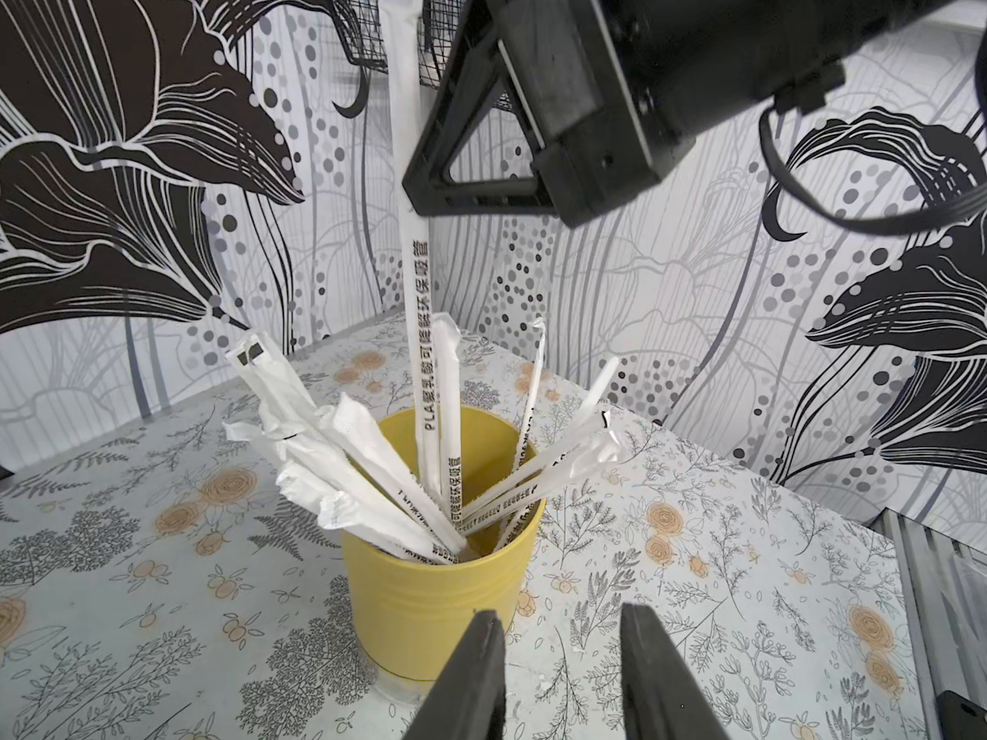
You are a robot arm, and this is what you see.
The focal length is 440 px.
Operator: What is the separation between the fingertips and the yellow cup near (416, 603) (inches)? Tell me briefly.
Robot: Estimated at 6.2 inches.
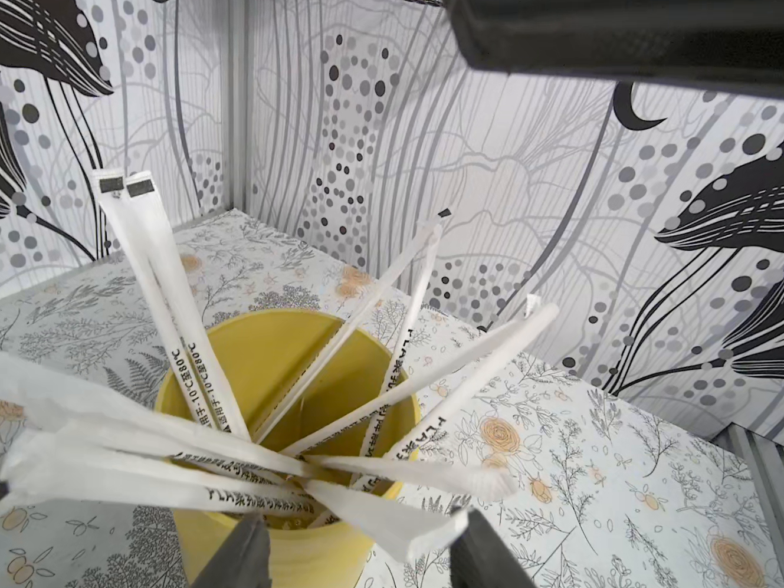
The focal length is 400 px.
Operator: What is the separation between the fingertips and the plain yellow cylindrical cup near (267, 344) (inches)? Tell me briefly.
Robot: Estimated at 5.4 inches.
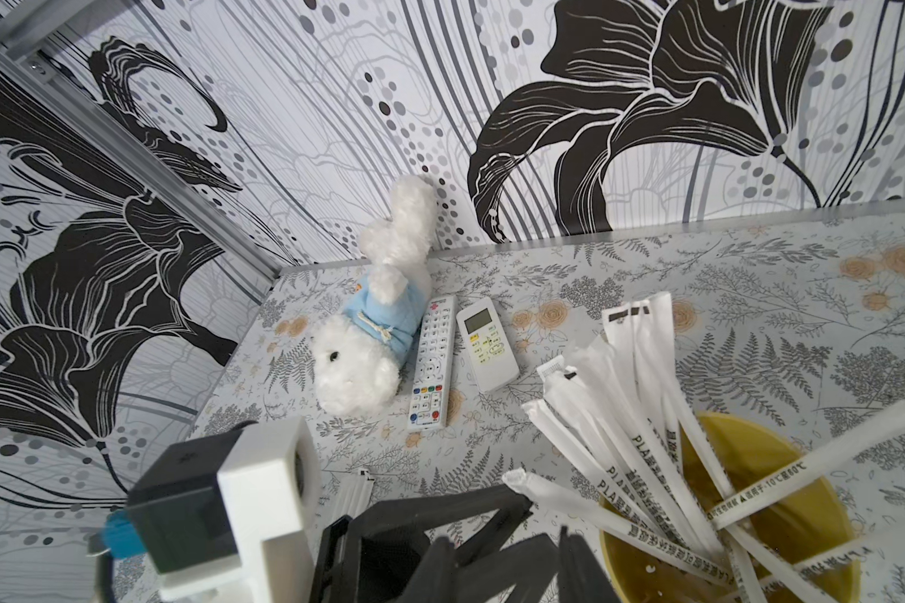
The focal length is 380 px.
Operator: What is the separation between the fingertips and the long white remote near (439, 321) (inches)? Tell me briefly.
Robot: Estimated at 17.4 inches.
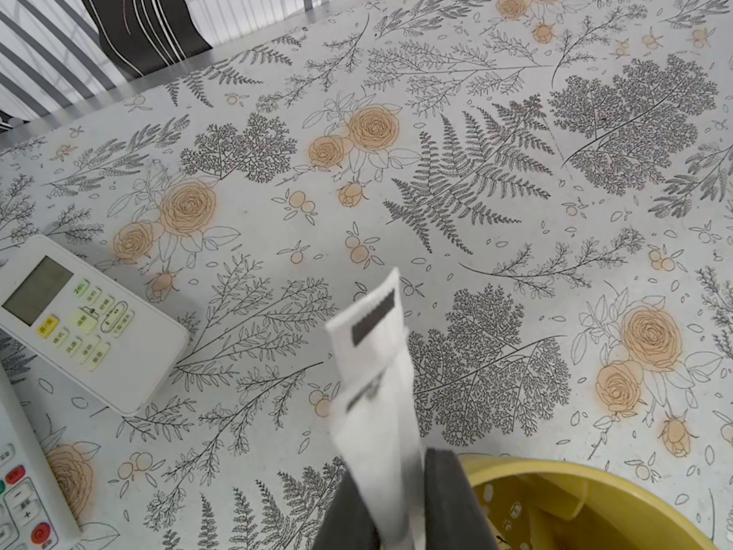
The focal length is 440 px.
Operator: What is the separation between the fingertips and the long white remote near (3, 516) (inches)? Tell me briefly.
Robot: Estimated at 10.1 inches.
